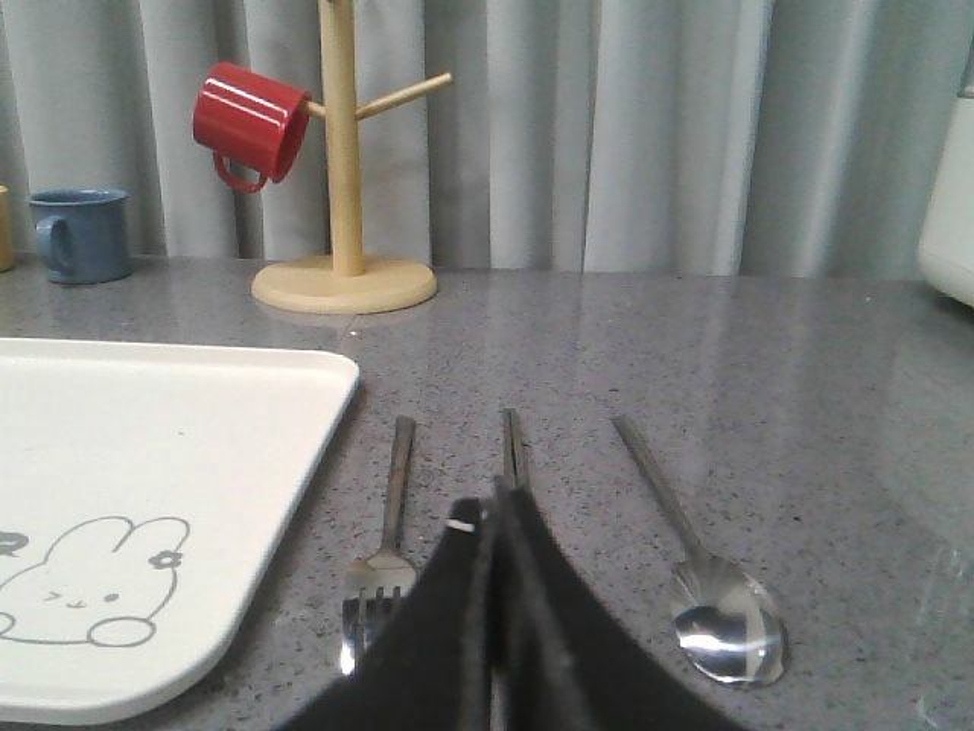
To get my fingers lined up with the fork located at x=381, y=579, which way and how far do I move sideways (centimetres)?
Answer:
left by 4.0 cm
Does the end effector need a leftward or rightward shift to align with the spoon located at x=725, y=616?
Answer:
right
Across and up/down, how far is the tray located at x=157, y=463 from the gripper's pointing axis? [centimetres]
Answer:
left by 15.1 cm, down by 9.8 cm
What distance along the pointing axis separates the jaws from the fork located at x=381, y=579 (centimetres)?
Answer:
12.2 cm
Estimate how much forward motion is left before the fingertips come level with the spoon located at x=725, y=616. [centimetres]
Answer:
11.0 cm
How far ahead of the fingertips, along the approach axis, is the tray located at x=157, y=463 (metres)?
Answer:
0.202 m
